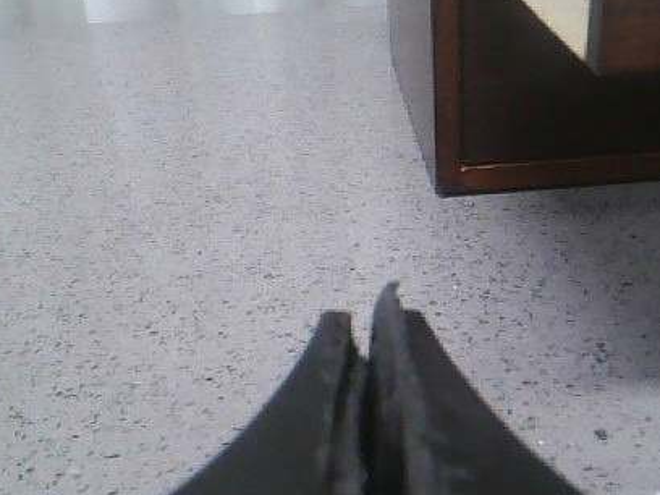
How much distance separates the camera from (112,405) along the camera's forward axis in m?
0.257

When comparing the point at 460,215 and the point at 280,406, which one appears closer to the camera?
the point at 280,406

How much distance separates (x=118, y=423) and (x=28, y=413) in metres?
0.030

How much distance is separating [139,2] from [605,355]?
0.622 metres

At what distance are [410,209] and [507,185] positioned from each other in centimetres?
4.7

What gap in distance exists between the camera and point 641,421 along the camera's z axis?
22.8 cm

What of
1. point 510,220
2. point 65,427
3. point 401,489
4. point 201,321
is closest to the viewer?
point 401,489

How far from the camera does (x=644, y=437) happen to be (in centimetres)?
22.3

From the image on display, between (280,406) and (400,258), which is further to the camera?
(400,258)

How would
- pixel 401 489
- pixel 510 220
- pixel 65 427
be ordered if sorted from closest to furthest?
pixel 401 489 → pixel 65 427 → pixel 510 220

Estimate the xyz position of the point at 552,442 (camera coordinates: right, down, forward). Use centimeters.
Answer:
(6.2, 5.4, 22.5)

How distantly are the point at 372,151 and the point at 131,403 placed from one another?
0.210 meters

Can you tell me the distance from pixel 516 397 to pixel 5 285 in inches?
8.13

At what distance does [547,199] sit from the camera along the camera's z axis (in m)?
0.354

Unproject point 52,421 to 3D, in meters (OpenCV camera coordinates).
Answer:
(-0.084, 0.053, 0.254)

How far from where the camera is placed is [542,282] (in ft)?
0.968

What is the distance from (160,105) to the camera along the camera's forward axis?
1.712 ft

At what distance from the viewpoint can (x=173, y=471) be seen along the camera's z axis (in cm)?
23.0

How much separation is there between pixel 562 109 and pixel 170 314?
18.9cm

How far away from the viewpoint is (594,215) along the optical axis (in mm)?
336

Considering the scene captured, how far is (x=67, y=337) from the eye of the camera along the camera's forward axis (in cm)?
29.1

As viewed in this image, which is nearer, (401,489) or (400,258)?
(401,489)

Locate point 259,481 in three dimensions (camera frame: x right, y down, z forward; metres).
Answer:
(-0.006, 0.020, 0.070)
